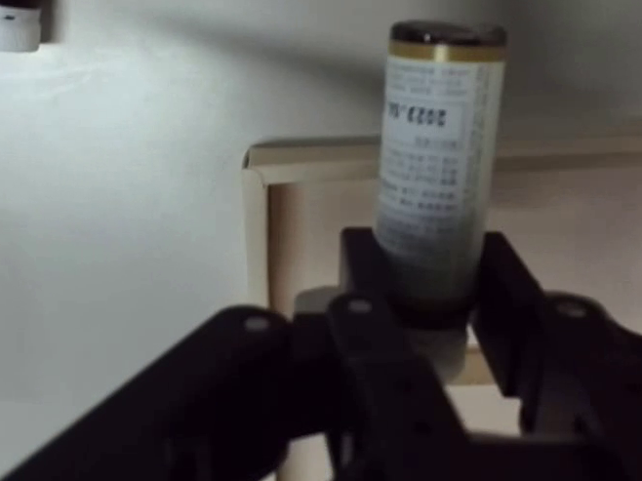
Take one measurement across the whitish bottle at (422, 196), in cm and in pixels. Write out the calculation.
Real size ≈ 2.3 cm
Edge pixels: (378, 192), (488, 203)
Size in the image = √((488 − 378)² + (203 − 192)²) = 111 px
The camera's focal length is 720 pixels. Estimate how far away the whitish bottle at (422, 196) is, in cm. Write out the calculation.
Depth = focal length × real size / size in the image = 720 × 2.3 / 111 = 14.9 cm
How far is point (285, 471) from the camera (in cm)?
29.5
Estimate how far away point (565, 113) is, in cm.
25.3
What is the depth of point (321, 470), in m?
0.30
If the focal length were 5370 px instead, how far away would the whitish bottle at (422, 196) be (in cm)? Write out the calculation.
Depth = focal length × real size / size in the image = 5370 × 2.3 / 111 = 111.3 cm
